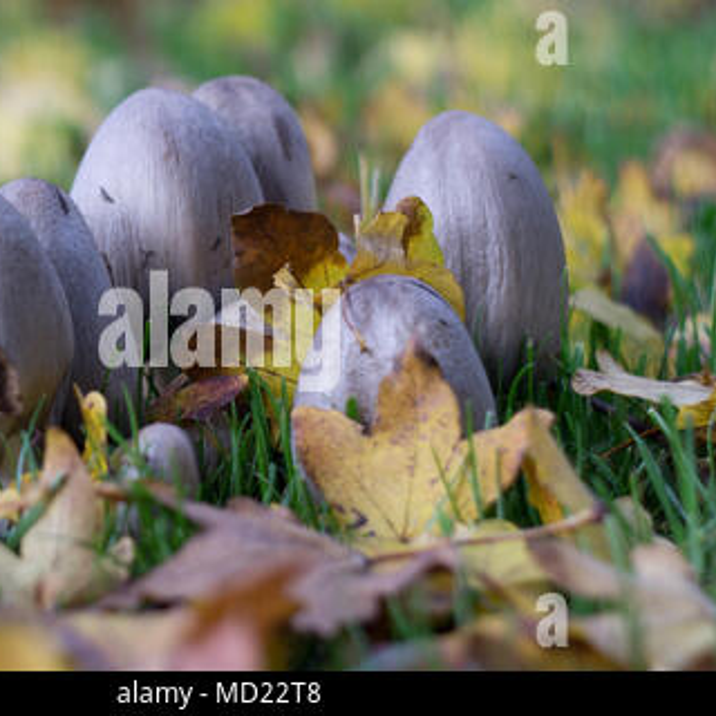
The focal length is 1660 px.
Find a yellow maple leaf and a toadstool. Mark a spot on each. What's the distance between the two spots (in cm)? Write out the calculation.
Yellow maple leaf: at (410, 459), depth ≈ 34.5 cm
Toadstool: at (491, 233), depth ≈ 39.9 cm
Offset across the image ≈ 5.7 cm
Depth offset = 39.9 - 34.5 = 5.4 cm
Distance = √(offset across the image² + depth offset²) = √(5.7² + 5.4²) = 7.9 cm
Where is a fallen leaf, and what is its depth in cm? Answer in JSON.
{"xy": [285, 556], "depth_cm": 31.1}
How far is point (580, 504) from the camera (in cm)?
33.4
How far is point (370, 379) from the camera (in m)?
0.353
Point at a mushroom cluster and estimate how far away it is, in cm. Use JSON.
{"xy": [171, 218], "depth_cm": 40.5}
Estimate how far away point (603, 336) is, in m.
0.468
